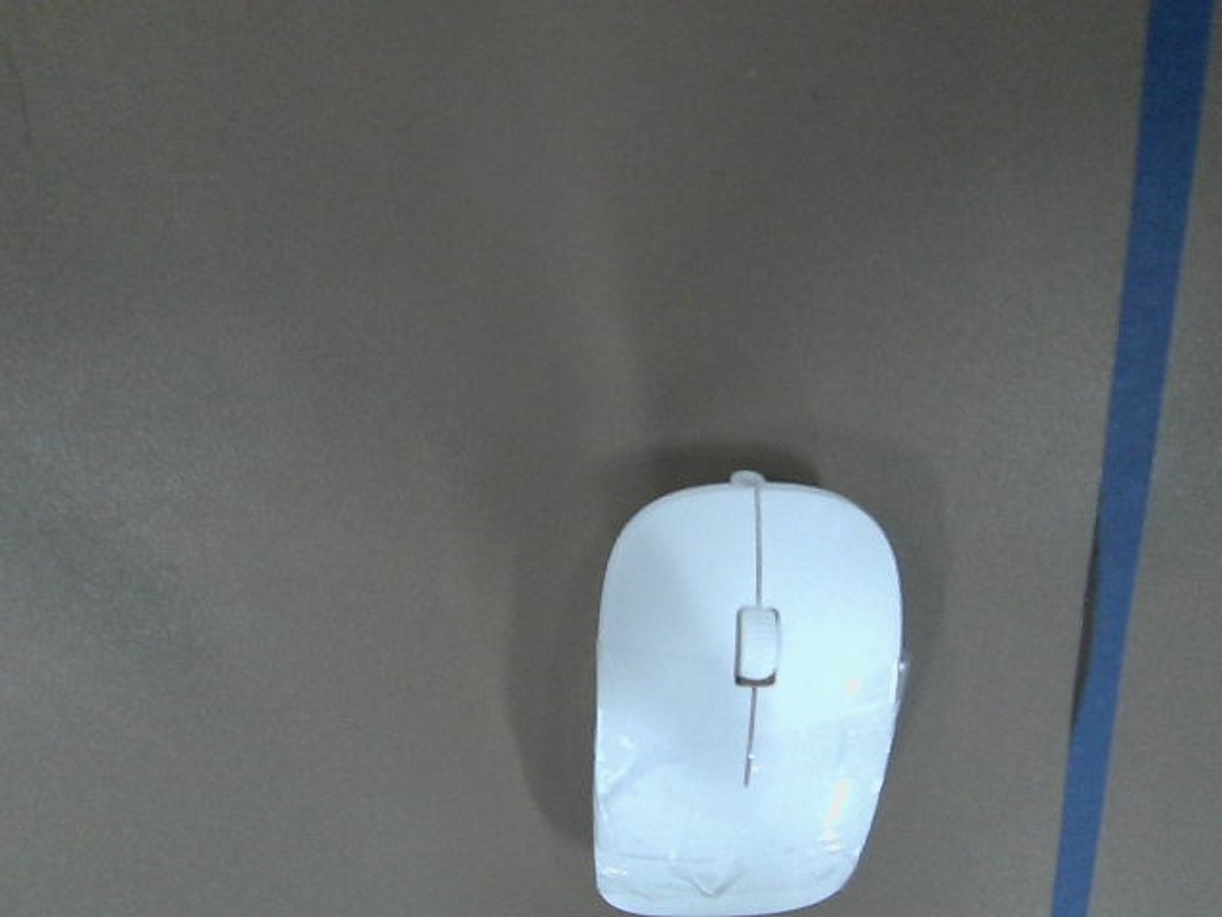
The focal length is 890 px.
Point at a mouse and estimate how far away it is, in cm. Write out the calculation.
Position in the image: (749, 667)
Endpoints: (597, 691), (900, 699)
Size in the image = √((900 − 597)² + (699 − 691)²) = 303 px
Actual size ≈ 5.8 cm
Depth = focal length × actual size / size in the image = 890 × 5.8 / 303 = 17.0 cm
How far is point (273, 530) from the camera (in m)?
0.169
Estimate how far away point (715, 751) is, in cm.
16.9
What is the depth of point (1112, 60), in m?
0.138
